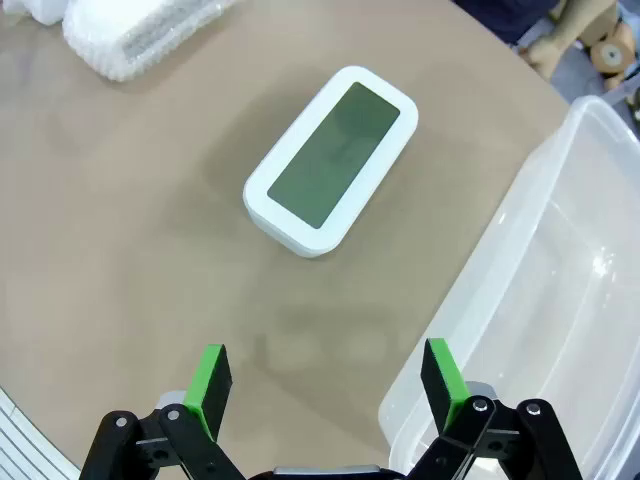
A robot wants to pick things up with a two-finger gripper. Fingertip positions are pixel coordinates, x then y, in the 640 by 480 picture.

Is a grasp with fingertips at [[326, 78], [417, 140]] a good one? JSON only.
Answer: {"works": false, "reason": "off_balance"}

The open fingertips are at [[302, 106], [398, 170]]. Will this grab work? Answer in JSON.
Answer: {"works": true}

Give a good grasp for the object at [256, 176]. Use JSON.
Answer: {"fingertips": [[281, 131], [380, 200]]}

